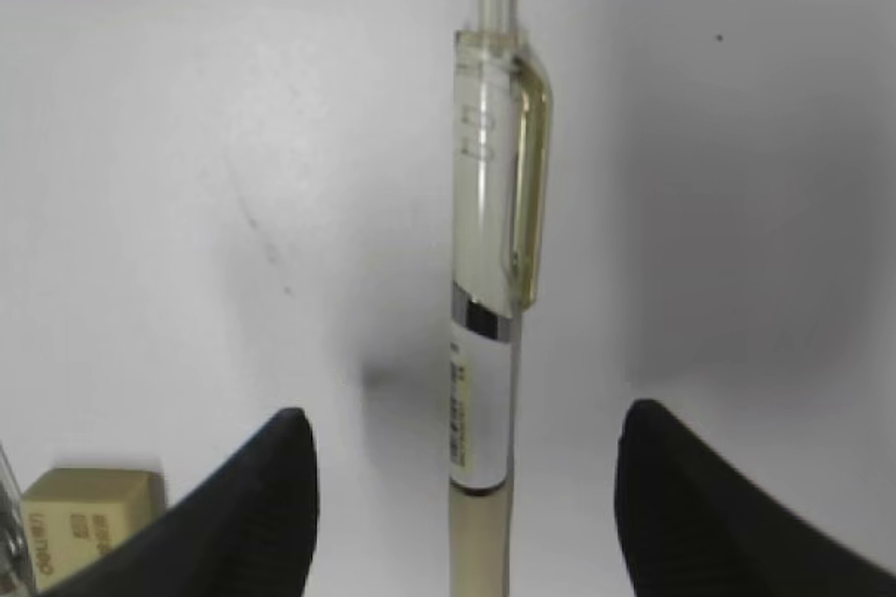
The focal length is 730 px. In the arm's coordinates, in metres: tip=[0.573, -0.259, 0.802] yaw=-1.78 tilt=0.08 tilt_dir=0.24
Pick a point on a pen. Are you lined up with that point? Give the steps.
Pen: at (501, 86)
Spot straight below the gripper: (471, 422)
Gap right in the image ≈ 0.004 m
Gap up in the image ≈ 0.060 m
Image right, in the arm's axes = (cos(yaw), sin(yaw)) = (cos(-1.78), sin(-1.78)) = (-0.208, -0.978)
Image up, in the arm's axes = (-sin(yaw), cos(yaw)) = (0.978, -0.208)
Move = gap right × image right + gap up × image up = 0.004 × (-0.208, -0.978) + 0.060 × (0.978, -0.208) = (0.058, -0.016) m
Goal = tip + move = (0.573, -0.259) + (0.058, -0.016) = (0.631, -0.275) m
Distance to move = √(0.058² + (-0.016)²) = 0.060 m
Lined up (within 0.02 m)? 0.060 ≥ 0.02, so no
